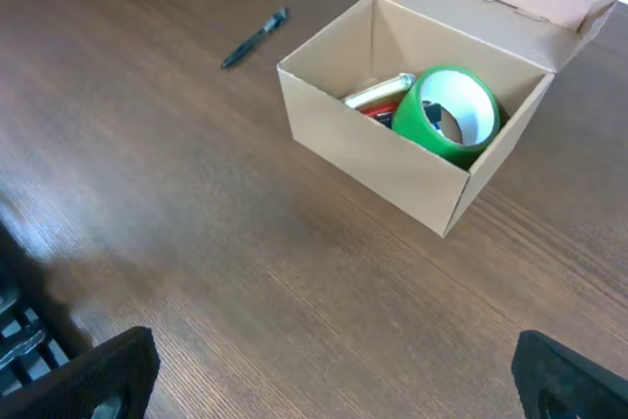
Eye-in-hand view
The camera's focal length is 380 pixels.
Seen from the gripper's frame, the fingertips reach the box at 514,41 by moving 6.3 in to the right, 2.7 in up and 11.8 in forward.
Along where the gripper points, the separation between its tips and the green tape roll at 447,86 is 12.3 in.
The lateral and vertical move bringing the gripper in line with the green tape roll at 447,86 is 4.2 in to the right and 1.0 in up.
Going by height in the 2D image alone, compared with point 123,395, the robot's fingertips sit higher.
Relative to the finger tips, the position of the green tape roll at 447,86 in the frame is higher.
